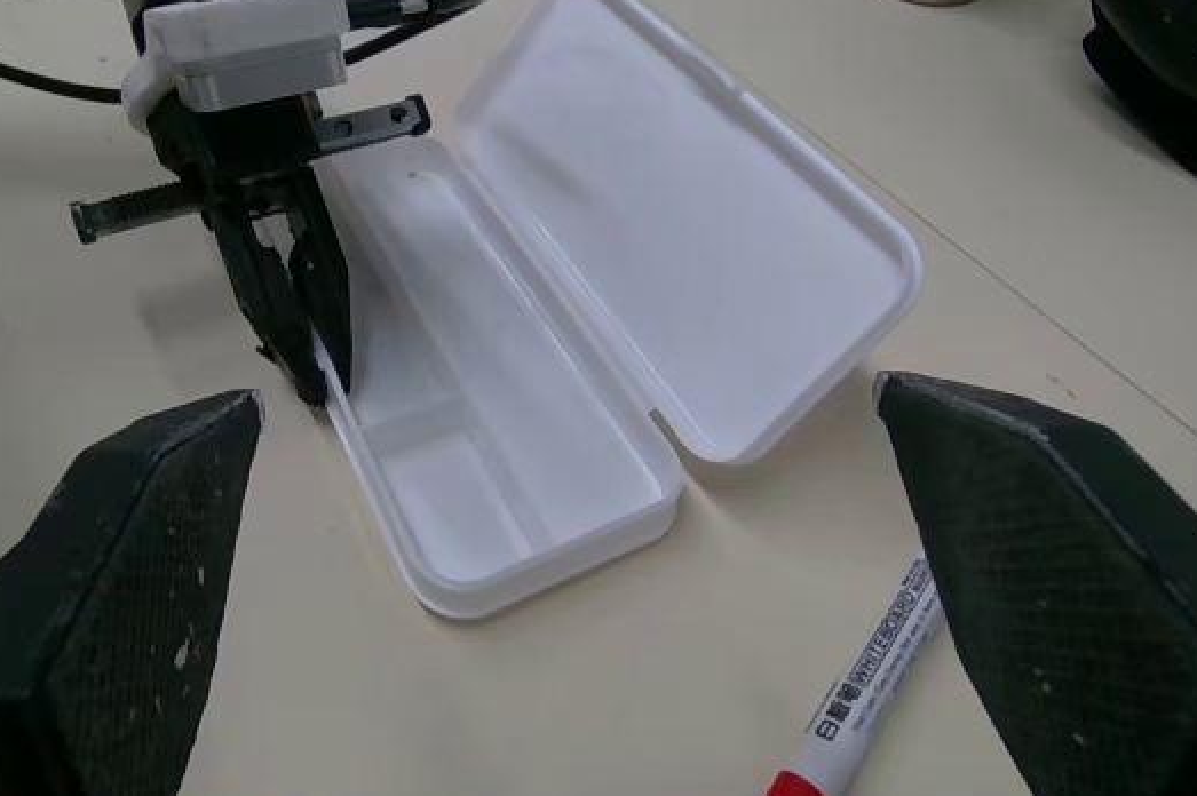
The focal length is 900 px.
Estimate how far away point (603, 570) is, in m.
0.26
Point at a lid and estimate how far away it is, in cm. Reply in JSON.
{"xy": [733, 275], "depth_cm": 27.8}
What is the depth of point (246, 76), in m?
0.25
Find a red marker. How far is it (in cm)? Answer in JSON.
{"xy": [845, 726], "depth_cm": 23.0}
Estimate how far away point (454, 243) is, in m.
0.35
